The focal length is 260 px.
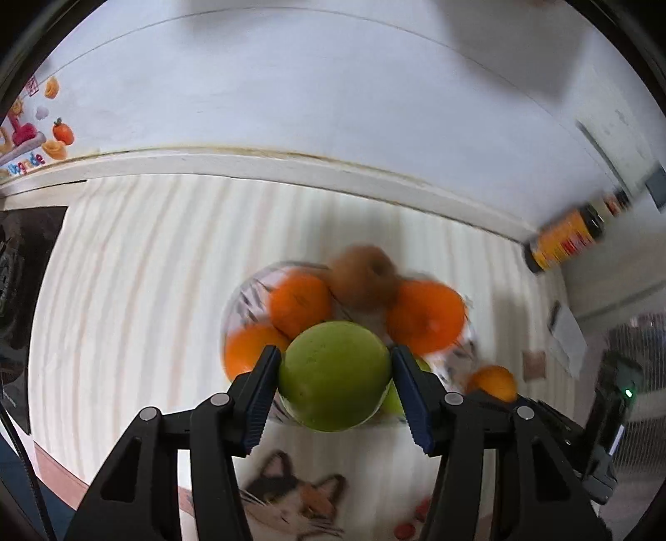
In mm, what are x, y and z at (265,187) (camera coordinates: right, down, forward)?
(-90, -125, 308)

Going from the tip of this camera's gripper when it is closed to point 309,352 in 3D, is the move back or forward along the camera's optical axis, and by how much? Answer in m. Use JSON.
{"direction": "back", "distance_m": 0.032}

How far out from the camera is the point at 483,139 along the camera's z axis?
0.729ft

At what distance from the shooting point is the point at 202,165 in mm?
278

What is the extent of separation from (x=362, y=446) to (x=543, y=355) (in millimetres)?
343

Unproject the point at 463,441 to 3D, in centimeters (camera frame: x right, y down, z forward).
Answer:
(3.6, 4.4, 5.4)

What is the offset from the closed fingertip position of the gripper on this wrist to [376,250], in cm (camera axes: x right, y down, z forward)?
(3.5, -6.2, 7.9)

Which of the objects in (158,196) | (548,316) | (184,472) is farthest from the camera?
(548,316)

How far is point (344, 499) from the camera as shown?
20.2 centimetres

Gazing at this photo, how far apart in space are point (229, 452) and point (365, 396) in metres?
0.057

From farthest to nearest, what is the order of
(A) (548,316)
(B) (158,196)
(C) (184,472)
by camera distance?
(A) (548,316) > (B) (158,196) > (C) (184,472)

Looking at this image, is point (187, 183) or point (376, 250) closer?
point (376, 250)

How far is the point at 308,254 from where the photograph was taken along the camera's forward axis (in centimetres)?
28.9

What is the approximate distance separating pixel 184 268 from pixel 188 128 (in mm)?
174

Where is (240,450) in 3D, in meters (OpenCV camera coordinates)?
(-0.029, 0.051, 0.062)

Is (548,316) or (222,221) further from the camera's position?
(548,316)

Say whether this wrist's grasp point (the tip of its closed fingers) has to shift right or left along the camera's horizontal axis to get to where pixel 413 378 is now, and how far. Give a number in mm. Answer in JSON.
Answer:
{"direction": "right", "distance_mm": 30}

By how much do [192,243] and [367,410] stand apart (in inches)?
10.46

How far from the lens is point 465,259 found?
0.336 m

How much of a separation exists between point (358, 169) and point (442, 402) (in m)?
0.287

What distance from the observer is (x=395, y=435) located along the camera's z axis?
0.777ft

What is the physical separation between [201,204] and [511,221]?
0.466 m

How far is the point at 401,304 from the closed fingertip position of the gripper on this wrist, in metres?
0.110

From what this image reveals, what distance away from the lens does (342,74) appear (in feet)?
0.583

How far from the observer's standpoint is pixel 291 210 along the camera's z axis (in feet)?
0.997

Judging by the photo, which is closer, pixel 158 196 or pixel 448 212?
pixel 158 196

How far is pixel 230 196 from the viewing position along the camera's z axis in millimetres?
295
